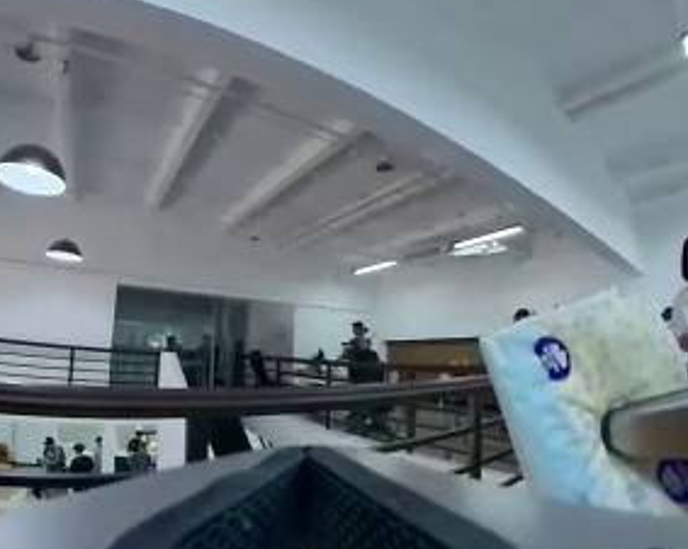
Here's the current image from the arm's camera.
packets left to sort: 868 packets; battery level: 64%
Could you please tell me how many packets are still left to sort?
868 packets
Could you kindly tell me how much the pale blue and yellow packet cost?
I'm sorry, but the price of the packet can't be told from this photo.
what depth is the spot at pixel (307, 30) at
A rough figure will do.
1.2 m
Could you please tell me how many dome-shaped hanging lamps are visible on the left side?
Two dome-shaped lamps
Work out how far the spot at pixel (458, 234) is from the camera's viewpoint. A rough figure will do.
5.4 m
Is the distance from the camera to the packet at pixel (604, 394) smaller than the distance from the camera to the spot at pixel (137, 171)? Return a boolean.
True
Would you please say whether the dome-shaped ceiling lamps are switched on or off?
Switched on
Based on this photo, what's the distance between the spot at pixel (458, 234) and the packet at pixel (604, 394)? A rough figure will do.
5.5 m
